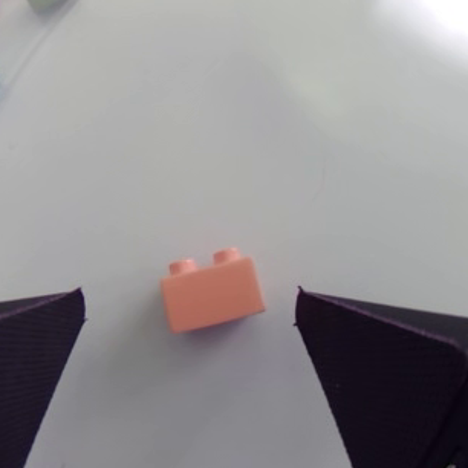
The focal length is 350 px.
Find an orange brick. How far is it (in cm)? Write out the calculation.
Position in the image: (214, 292)
Edge pixels: (163, 301), (257, 278)
Size in the image = sqrt((257 - 163)^2 + (301 - 278)^2) = 97 px
True size: about 3.1 cm
Distance from the camera = focal length * true size / size in the image = 350 * 3.1 / 97 = 11.2 cm
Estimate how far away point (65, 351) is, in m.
0.093
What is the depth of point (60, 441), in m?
0.127
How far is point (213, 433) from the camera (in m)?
0.125
